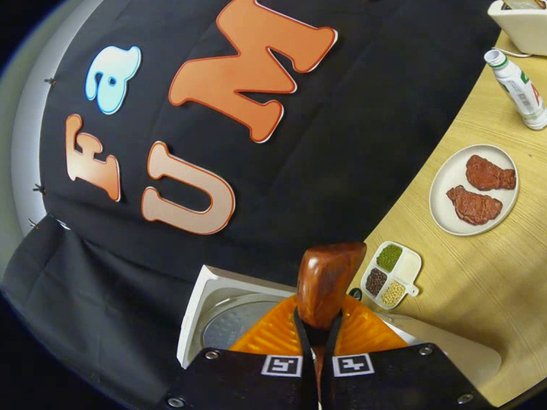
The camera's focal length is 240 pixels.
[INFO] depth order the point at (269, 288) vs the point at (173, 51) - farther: the point at (173, 51)
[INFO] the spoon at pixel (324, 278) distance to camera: 8.8 centimeters
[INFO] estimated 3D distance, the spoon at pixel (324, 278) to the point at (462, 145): 55.1 centimeters
